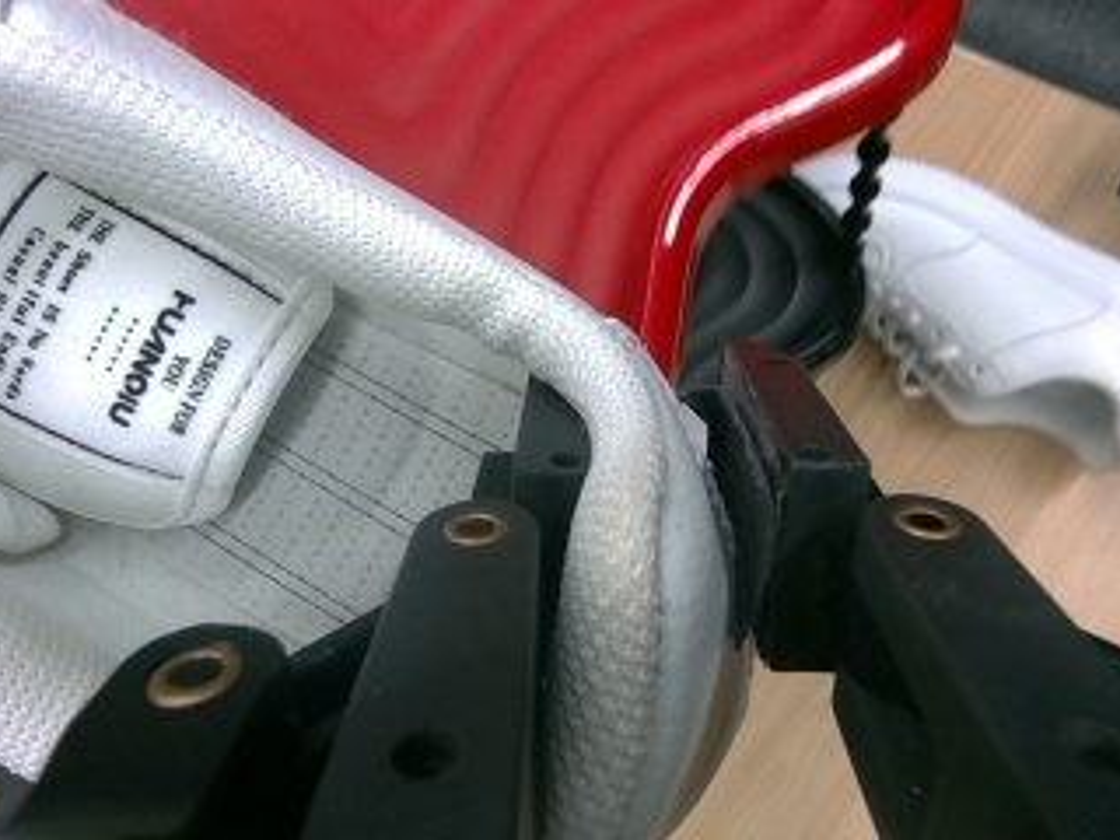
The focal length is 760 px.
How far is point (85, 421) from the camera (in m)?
0.124
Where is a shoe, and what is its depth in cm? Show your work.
Location: (1051, 341)
Endpoints: (964, 420), (1058, 237)
Apparent size = √((1058 - 964)² + (420 - 237)²) = 206 px
Actual size ≈ 12.0 cm
Distance from the camera = focal length × actual size / apparent size = 760 × 12.0 / 206 = 44.3 cm
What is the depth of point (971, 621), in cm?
6.3
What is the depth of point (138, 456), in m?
0.128
